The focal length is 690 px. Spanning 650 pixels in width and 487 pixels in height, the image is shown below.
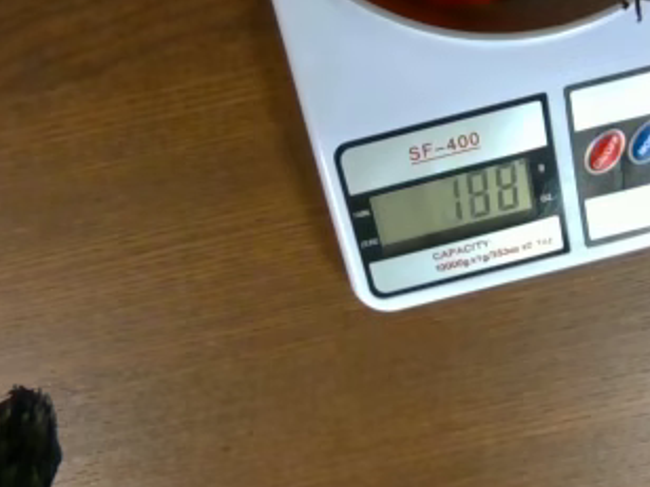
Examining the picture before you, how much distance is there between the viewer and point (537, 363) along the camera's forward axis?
255mm

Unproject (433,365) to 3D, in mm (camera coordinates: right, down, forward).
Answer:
(41, 45, 257)

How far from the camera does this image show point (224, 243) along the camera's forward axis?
24.6 cm

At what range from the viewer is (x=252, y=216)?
0.795 feet

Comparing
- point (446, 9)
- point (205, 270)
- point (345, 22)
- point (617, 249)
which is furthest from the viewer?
point (205, 270)

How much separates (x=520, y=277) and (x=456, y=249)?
0.081ft

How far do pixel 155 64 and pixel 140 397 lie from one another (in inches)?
4.80

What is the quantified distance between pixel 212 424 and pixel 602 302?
0.153 meters

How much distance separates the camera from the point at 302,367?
0.259 metres

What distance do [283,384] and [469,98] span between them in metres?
0.126

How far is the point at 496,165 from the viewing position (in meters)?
0.213

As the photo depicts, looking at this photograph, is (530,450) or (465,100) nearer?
(465,100)

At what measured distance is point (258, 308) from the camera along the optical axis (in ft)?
0.828

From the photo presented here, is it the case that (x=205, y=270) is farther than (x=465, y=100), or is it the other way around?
(x=205, y=270)

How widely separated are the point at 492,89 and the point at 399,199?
0.148ft

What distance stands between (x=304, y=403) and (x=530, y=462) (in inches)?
3.61

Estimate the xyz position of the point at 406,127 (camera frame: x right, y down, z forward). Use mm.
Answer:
(25, -36, 209)

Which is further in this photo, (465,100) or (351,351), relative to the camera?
(351,351)

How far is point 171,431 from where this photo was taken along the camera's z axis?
0.269m

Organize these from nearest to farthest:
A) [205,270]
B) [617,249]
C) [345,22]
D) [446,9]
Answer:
[446,9] → [345,22] → [617,249] → [205,270]

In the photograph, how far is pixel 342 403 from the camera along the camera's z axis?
0.263 meters

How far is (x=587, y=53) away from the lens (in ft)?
0.653

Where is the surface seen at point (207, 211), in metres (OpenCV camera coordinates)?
(-0.040, -0.011, 0.243)
